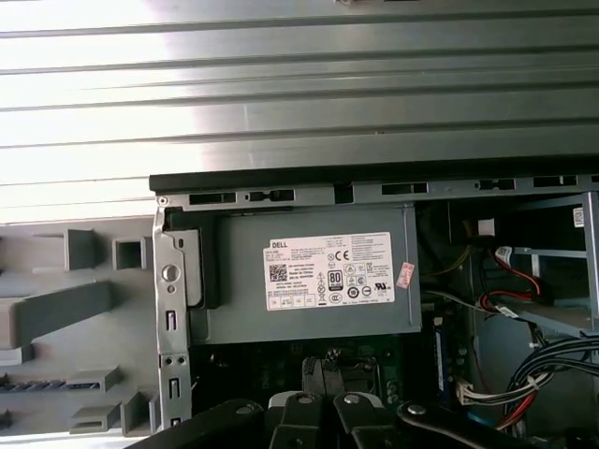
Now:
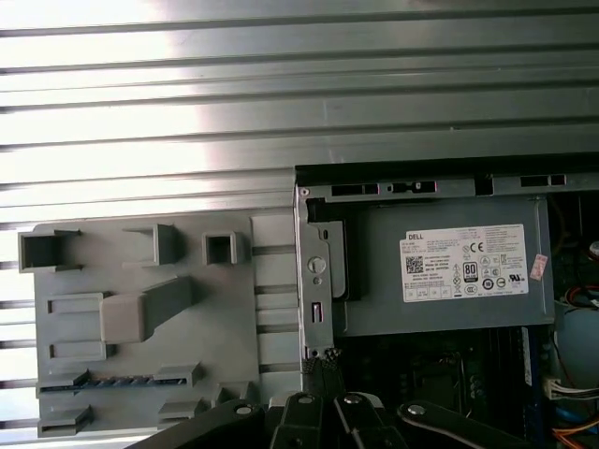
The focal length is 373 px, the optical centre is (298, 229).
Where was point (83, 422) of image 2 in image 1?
[1, 426]
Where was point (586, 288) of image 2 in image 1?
[493, 294]
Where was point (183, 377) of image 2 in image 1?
[97, 381]
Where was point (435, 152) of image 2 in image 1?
[357, 156]
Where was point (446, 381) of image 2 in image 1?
[362, 386]
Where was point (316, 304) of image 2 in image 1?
[171, 312]
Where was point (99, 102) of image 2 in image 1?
[21, 107]
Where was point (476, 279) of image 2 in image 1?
[341, 287]
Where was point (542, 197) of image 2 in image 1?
[409, 205]
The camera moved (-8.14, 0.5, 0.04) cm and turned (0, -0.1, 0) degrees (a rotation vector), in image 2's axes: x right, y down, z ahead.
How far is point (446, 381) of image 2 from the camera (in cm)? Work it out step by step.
In image 1: (362, 386)
Lens distortion: small
Corrected for the turn = (362, 386) rotated by (0, 0.1, 0) degrees = (363, 386)
Shift in x = 363 − 446 = -83 px
Pixels from centre = 363 − 298 = 65 px
Depth = (focal length × move right − pixels from centre × move ahead) / shift = (373 × (-8.14) − 65 × 0.04) / (-83) = (-3036.22 − 2.6) / (-83) = -3038.82 / (-83) = 36.6 cm
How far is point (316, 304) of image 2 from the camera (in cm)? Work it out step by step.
In image 1: (171, 312)
Lens distortion: small
Corrected for the turn = (171, 312) rotated by (0, 0.1, 0) degrees = (172, 312)
Shift in x = 172 − 316 = -144 px
Pixels from centre = 172 − 298 = -126 px
Depth = (focal length × move right − pixels from centre × move ahead) / shift = (373 × (-8.14) − (-126) × 0.04) / (-144) = (-3036.22 − (-5.04)) / (-144) = -3031.18 / (-144) = 21.0 cm
